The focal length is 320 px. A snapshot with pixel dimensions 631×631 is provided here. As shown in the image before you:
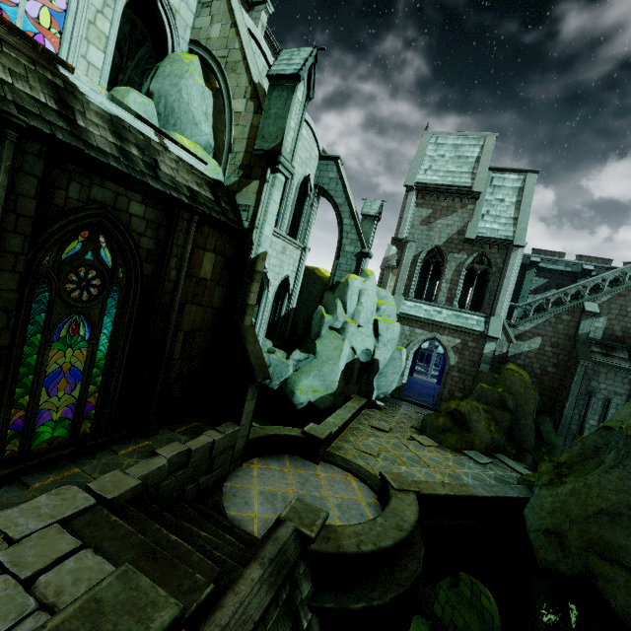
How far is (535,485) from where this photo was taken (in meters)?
10.5

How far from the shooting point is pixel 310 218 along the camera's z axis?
71.4 ft

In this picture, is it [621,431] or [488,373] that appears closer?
[621,431]

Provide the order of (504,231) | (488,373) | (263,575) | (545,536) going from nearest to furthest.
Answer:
1. (263,575)
2. (545,536)
3. (488,373)
4. (504,231)

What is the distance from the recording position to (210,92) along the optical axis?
10.4 meters

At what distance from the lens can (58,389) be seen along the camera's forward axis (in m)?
8.09

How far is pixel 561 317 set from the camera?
842 inches

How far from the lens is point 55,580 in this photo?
404 cm

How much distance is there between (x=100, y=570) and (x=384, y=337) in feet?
57.9

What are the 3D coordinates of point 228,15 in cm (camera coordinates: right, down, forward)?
(-285, -981, 1030)

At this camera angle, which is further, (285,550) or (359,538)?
(359,538)

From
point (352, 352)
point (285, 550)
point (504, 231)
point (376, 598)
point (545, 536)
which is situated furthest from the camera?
point (504, 231)

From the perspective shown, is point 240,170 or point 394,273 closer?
point 240,170

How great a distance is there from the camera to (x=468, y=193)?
22.9 metres

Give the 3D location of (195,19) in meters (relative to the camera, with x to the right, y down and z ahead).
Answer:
(-4.11, -10.15, 10.81)

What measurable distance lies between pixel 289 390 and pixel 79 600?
15257mm

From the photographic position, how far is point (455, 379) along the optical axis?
22328mm

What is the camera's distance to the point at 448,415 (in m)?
17.7

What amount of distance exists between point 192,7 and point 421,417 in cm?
2259

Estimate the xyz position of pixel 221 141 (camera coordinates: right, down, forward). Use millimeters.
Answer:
(-3395, -6274, 11375)

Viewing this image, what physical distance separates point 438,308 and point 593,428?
1181 cm

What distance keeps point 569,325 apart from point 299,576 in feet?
76.8

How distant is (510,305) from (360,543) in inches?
823
